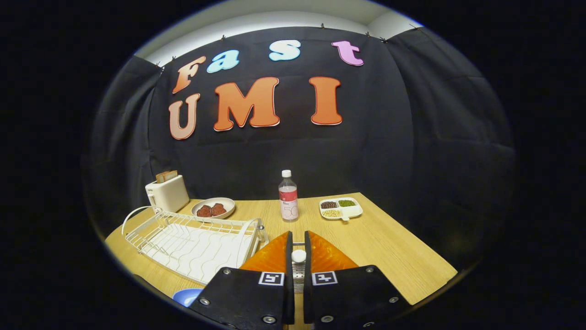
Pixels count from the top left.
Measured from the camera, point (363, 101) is 60.8 cm away.
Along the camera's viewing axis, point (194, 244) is 29.2 cm out.
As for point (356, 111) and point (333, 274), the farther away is point (356, 111).
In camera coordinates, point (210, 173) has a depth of 69.5 cm.
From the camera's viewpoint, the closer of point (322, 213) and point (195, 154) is point (322, 213).
